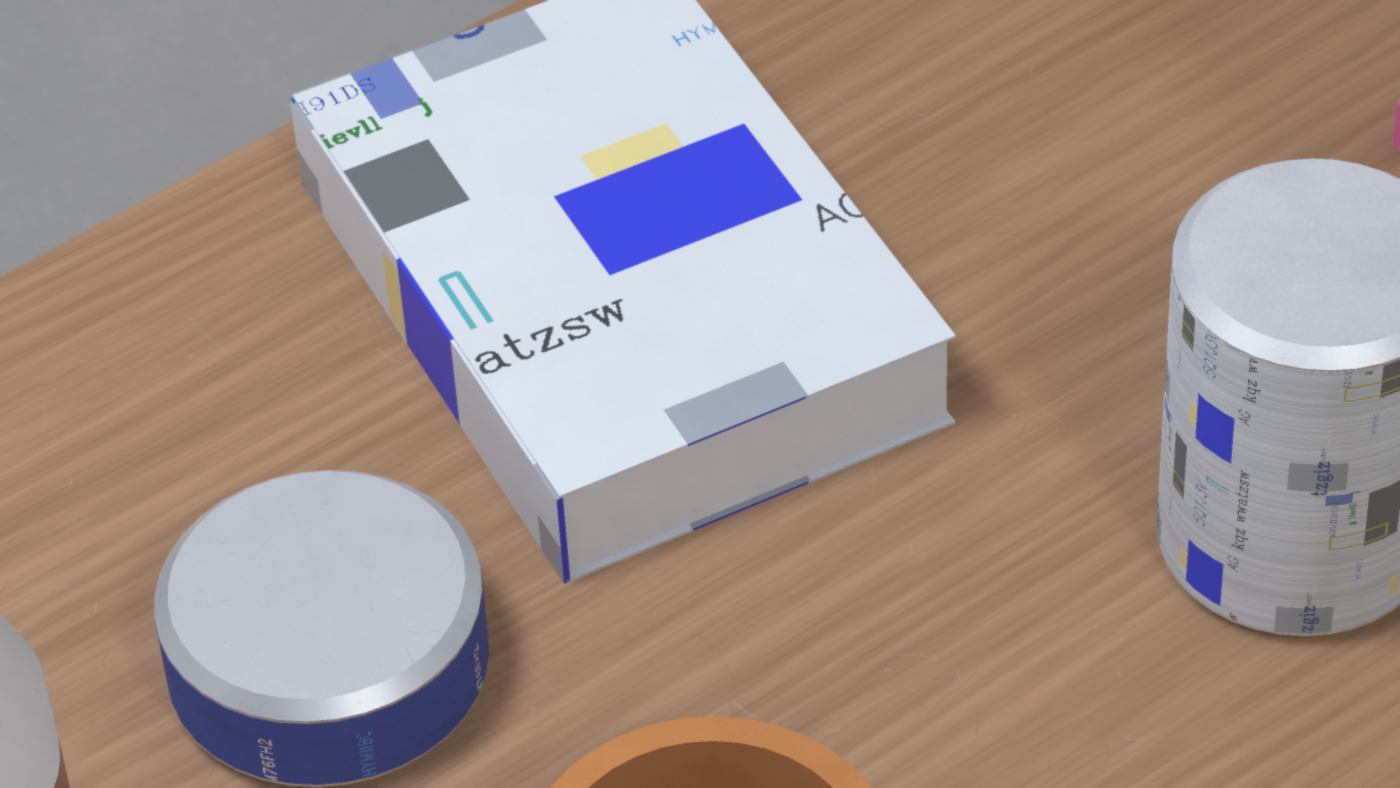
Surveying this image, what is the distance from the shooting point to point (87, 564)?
47.37 inches

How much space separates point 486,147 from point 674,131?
0.053m

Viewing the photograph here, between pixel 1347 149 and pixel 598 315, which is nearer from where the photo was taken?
pixel 598 315

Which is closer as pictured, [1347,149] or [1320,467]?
[1320,467]

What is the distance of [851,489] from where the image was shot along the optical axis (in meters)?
1.211

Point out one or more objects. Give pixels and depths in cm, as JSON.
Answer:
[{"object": "can", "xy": [322, 628], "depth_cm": 113.9}]

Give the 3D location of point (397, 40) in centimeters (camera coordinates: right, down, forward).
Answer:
(-17.5, -20.5, 258.0)

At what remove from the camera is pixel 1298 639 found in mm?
1170

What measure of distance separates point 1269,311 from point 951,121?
227mm

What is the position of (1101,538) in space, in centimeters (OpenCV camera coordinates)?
(10.8, 3.9, 119.6)

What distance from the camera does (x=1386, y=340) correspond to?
109.2 cm

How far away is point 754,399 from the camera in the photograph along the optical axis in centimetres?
118.8

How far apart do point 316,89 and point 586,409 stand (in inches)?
5.91

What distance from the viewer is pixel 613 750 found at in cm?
109.2

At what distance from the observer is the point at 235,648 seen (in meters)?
1.136

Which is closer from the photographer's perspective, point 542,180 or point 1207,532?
point 1207,532

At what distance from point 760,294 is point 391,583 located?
0.139m

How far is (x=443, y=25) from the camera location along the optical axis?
101.87 inches
